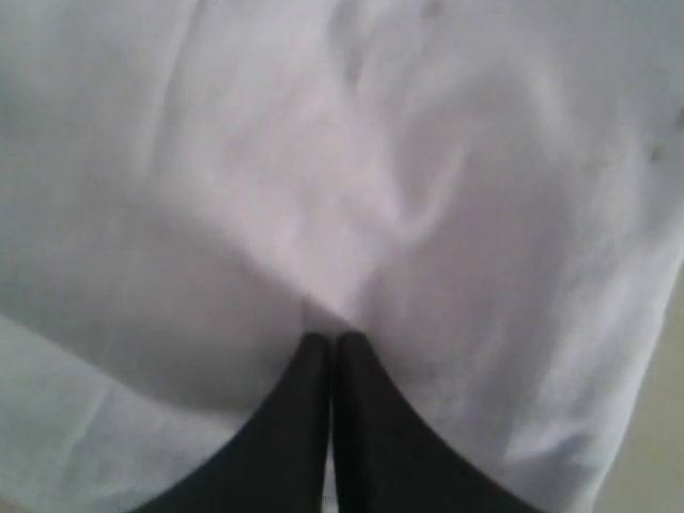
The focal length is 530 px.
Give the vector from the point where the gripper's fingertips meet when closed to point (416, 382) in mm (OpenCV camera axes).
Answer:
(18, 3, 4)

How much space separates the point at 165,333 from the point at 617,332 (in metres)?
0.105

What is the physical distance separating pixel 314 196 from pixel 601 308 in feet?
0.237

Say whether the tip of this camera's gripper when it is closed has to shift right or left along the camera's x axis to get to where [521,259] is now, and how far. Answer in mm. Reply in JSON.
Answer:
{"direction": "right", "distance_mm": 43}

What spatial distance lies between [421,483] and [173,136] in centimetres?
8.5

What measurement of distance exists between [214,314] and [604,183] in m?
0.095

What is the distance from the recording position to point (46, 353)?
12.1cm

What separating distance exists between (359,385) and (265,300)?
3.5 cm

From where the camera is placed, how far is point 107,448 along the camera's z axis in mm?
121

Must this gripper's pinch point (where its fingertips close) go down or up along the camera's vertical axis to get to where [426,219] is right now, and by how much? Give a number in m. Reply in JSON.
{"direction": "up", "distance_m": 0.035}

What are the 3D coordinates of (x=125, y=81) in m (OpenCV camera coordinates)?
(-0.047, -0.033, 0.115)

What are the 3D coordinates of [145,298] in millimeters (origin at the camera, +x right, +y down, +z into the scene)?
(-43, 14, 118)

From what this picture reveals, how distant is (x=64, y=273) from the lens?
0.386 feet

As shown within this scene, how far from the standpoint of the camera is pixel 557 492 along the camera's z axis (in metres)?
0.127

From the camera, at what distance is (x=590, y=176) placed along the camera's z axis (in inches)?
4.89

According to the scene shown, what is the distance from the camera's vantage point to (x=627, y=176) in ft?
0.410

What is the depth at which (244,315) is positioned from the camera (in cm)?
11.9

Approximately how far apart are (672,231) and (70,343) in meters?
0.142

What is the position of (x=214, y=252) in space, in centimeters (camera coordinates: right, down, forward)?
(-2.8, 0.4, 11.7)

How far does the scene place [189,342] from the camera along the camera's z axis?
119 millimetres

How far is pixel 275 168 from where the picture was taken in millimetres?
119

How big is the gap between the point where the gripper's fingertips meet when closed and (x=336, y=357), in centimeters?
1.3
